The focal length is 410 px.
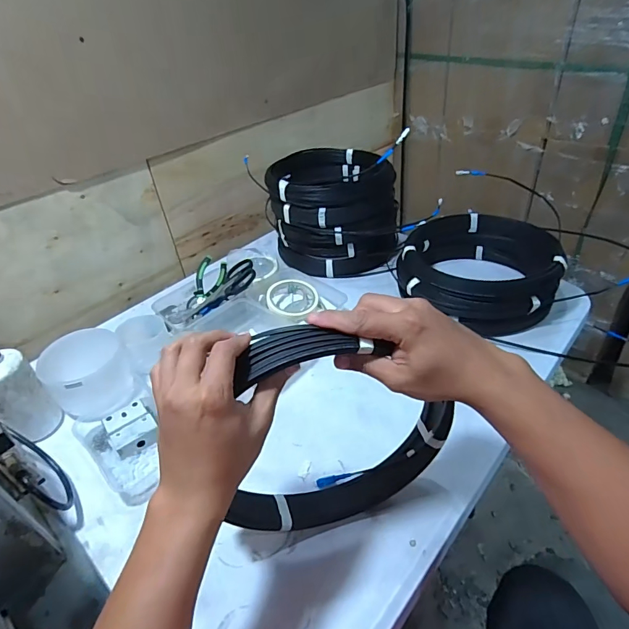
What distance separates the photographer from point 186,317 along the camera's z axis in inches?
31.90

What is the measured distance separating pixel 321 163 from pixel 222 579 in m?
0.856

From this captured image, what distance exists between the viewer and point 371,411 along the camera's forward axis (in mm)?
626

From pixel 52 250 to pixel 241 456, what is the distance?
29.88 inches

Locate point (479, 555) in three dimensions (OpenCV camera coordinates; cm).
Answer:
(43.9, 64.1, 109.7)

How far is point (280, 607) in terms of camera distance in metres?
0.434

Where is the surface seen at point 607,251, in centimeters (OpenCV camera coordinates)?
(87.4, -18.7, 122.8)

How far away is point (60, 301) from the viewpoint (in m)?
0.898

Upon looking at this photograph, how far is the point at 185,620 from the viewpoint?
0.936ft

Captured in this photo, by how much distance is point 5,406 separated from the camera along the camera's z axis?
57.7cm

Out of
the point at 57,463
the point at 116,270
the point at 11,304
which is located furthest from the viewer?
the point at 116,270

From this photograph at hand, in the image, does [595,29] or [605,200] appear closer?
[595,29]

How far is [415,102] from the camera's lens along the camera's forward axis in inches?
56.55

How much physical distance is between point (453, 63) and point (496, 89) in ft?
0.526

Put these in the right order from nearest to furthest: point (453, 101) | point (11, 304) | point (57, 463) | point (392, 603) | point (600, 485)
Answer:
point (600, 485), point (392, 603), point (57, 463), point (11, 304), point (453, 101)

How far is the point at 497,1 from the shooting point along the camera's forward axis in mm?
1133

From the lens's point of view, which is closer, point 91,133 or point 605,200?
point 91,133

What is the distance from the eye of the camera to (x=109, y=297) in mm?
977

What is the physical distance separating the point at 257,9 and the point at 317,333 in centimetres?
99.1

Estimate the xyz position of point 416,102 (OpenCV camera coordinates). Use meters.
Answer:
(0.356, -0.736, 1.434)

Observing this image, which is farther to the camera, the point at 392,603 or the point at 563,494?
the point at 392,603

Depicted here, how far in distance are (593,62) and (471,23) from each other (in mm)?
358

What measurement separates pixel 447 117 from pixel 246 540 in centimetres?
139.1
